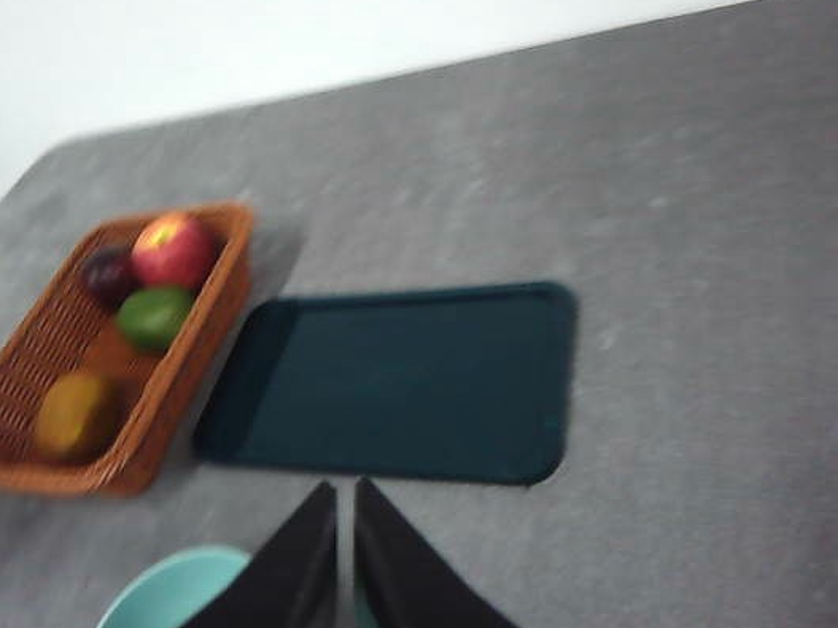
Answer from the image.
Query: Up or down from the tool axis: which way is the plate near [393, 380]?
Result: down
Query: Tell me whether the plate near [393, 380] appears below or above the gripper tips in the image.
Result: above
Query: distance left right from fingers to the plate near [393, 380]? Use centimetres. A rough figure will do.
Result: 4 cm to the right
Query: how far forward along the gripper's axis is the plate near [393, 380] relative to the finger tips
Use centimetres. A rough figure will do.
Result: 36 cm
